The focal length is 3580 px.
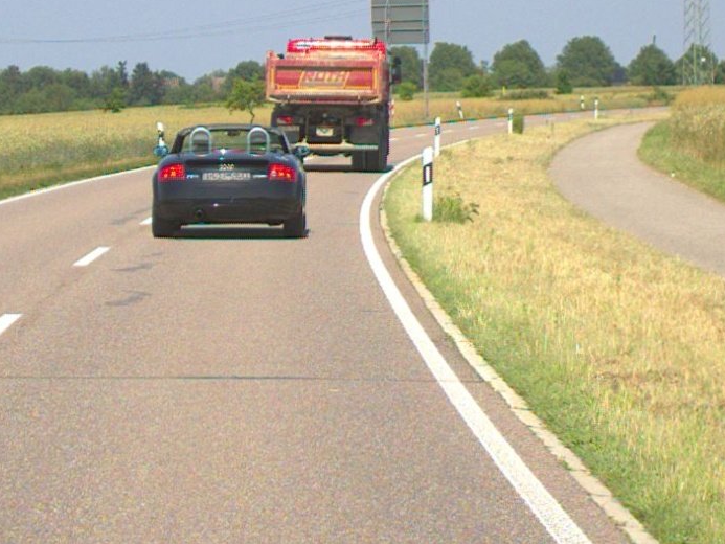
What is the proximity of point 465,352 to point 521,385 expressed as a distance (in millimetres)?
2809

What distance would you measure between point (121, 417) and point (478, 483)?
3.33m

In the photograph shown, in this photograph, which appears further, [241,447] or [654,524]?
[241,447]

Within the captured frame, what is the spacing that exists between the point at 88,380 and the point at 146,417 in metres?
2.27

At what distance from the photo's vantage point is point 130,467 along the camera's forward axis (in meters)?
15.2

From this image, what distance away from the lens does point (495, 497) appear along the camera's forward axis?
14.3 meters

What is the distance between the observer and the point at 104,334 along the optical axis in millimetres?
23735

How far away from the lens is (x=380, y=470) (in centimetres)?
1521

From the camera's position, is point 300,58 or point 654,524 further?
point 300,58

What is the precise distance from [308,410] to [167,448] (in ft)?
7.05

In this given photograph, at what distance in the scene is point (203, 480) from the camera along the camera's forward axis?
48.1 feet

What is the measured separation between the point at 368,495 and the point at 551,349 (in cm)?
768

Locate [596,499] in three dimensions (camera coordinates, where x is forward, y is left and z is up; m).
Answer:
(14.33, -0.93, -0.89)

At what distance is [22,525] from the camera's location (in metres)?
13.0

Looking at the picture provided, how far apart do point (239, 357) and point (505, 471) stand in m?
6.57

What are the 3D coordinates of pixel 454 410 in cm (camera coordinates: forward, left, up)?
(1817, -46, -69)

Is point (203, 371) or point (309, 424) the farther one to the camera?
point (203, 371)

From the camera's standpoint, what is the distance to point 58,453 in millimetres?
15663

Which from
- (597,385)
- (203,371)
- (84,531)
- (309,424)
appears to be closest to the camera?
(84,531)

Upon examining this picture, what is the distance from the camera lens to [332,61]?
77856 millimetres

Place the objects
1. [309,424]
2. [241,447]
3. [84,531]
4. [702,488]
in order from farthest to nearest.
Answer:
[309,424], [241,447], [702,488], [84,531]

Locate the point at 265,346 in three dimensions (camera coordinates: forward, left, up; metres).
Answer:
(22.71, 0.62, -0.47)

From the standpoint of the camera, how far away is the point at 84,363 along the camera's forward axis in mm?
21096
